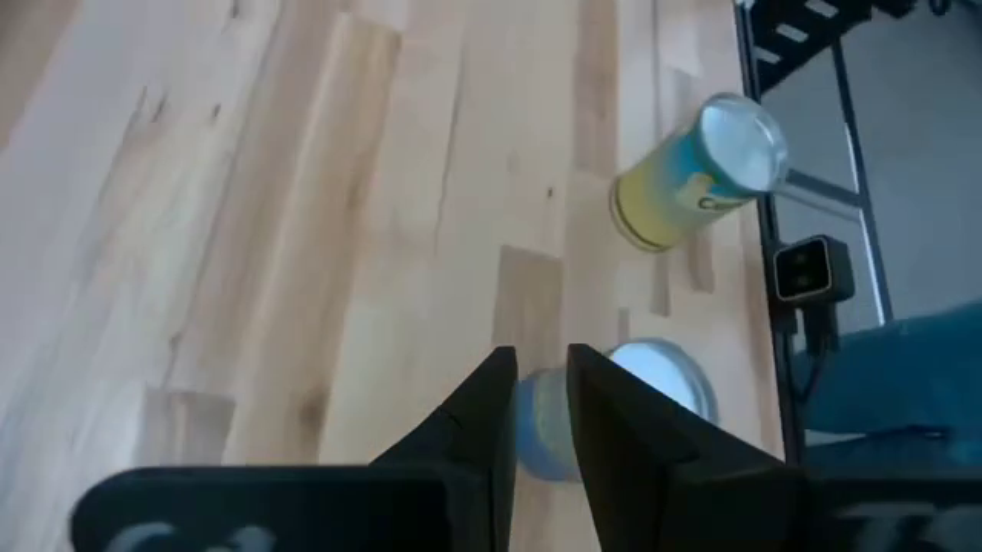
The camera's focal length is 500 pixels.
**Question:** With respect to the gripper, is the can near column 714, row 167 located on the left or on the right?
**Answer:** Should be right.

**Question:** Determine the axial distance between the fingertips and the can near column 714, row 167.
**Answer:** Roughly 19.6 cm ahead of the tips.

